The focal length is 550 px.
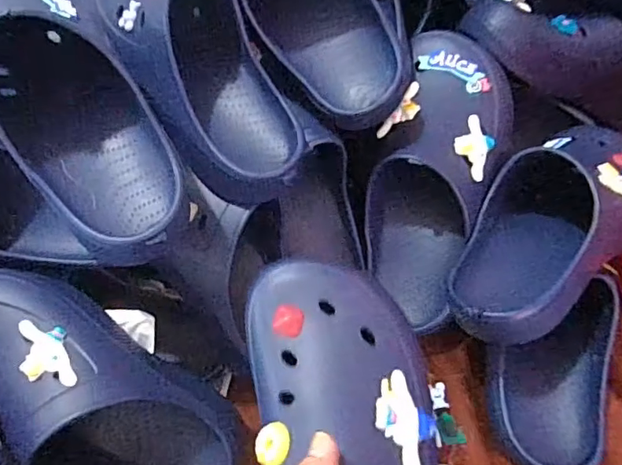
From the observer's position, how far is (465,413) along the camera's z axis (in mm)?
536

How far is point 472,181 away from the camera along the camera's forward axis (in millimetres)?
519

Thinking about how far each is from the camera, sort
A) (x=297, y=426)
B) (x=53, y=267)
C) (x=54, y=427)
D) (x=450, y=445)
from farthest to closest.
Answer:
(x=450, y=445) → (x=53, y=267) → (x=54, y=427) → (x=297, y=426)

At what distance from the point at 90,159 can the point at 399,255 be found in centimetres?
31.5

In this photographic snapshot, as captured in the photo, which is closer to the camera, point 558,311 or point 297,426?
point 297,426

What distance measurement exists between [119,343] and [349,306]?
0.197m

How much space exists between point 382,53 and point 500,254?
210mm

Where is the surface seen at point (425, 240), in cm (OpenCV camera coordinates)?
(11.4, 0.8, 57.2)

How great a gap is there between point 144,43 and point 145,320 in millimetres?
237

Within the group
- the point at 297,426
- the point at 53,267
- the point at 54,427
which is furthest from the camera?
the point at 53,267

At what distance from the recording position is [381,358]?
0.352m

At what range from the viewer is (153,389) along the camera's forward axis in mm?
426

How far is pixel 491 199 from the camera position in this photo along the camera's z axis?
532 mm

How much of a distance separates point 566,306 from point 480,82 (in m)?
0.224

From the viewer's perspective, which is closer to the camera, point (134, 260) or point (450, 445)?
point (134, 260)

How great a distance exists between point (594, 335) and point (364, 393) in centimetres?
31.2

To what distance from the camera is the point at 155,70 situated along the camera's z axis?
44.1 cm

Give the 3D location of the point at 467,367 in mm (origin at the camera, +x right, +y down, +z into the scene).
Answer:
(153, 134, 561)

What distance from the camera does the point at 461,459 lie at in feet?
1.669

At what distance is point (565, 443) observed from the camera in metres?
0.488

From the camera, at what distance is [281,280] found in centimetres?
37.2

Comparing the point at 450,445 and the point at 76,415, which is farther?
the point at 450,445

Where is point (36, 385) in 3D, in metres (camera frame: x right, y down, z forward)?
(-0.203, 0.113, 0.387)
